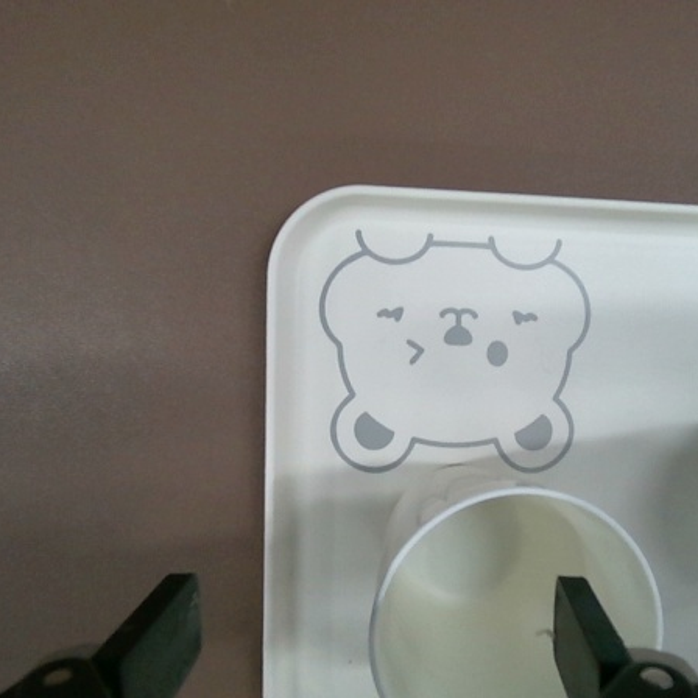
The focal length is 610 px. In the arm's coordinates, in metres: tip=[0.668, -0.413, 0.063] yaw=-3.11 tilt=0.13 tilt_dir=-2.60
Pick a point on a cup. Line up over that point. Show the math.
Cup: pixel (511, 616)
Spot straight below the gripper: (376, 608)
Gap right in the image ≈ 0.051 m
Gap up in the image ≈ -0.025 m
Image right, in the arm's axes = (cos(yaw), sin(yaw)) = (cos(-3.11), sin(-3.11)) = (-1.000, -0.032)
Image up, in the arm's axes = (-sin(yaw), cos(yaw)) = (0.032, -1.000)
Move = gap right × image right + gap up × image up = 0.051 × (-1.000, -0.032) + (-0.025) × (0.032, -1.000) = (-0.052, 0.023) m
New position = tip + move = (0.668, -0.413) + (-0.052, 0.023) = (0.616, -0.390) m
Distance to move = √((-0.052)² + 0.023²) = 0.057 m
Lined up already (within 0.02 m)? 0.057 ≥ 0.02, so no
